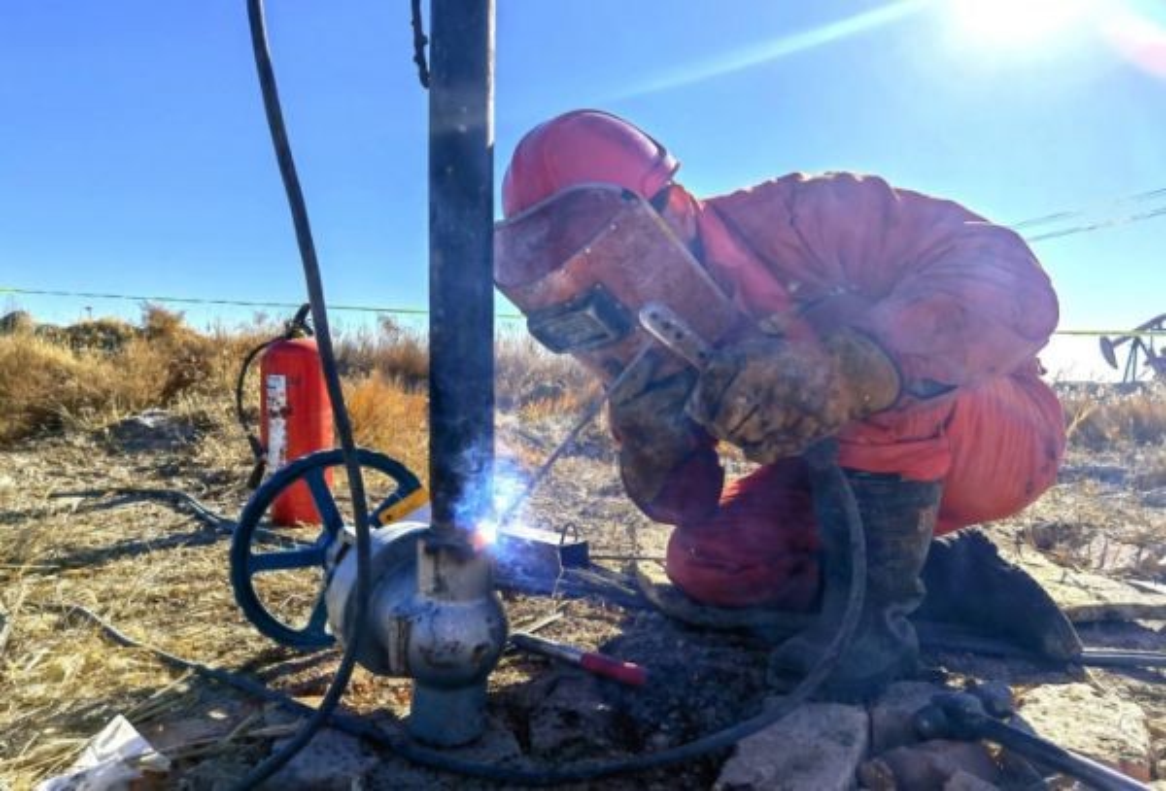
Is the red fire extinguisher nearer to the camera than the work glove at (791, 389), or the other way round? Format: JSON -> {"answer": "work glove"}
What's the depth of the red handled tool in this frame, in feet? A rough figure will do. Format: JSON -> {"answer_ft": 6}
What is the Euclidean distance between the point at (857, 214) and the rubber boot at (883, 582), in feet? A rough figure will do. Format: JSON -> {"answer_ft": 2}
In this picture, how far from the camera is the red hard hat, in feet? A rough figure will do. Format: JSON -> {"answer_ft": 5}
